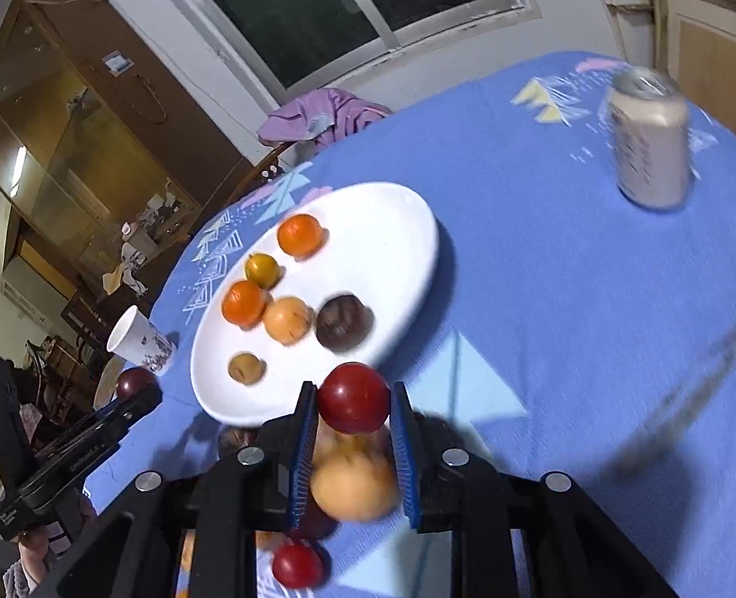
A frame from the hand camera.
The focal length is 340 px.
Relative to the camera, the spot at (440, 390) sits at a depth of 0.20 m.
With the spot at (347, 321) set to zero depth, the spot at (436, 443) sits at -0.15 m.
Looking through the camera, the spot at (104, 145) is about 1.03 m away.
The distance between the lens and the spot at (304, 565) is 0.14 m.
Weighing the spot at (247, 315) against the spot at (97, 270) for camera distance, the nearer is the spot at (247, 315).
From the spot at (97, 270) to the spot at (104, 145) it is 0.88 m.
